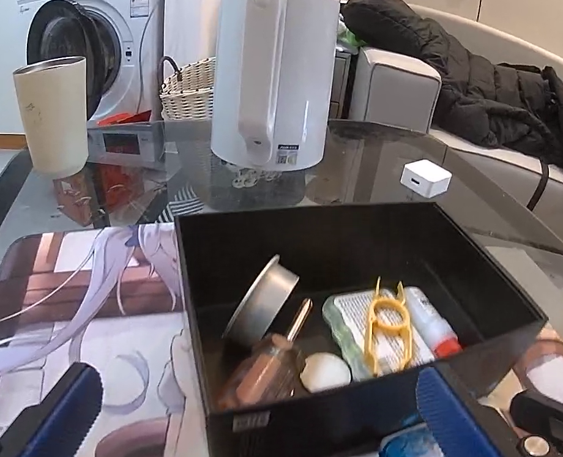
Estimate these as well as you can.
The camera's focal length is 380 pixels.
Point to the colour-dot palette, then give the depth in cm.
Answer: I can't spot any colour-dot palette.
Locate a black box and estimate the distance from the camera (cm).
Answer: <343, 419>, 13.4 cm
